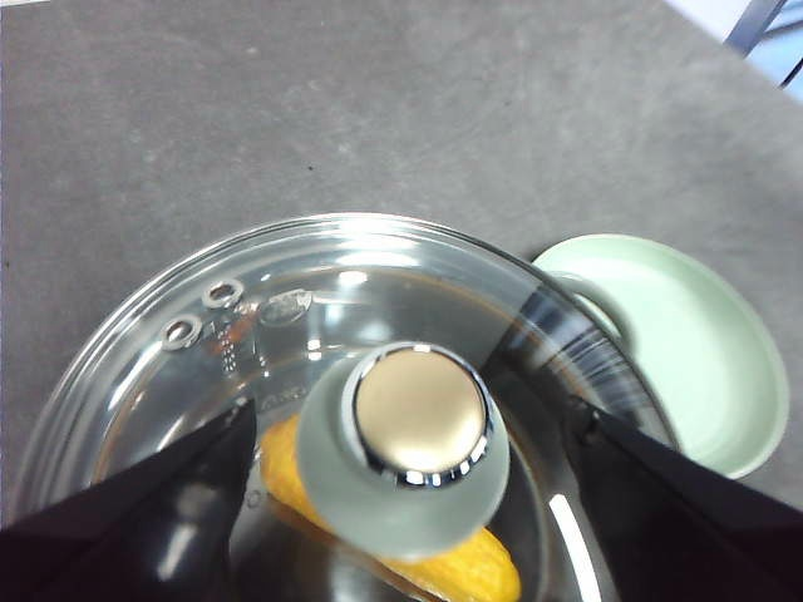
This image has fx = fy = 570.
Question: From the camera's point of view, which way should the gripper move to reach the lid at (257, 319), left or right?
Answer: Left

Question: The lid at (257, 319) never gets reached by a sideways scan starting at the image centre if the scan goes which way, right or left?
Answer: Right

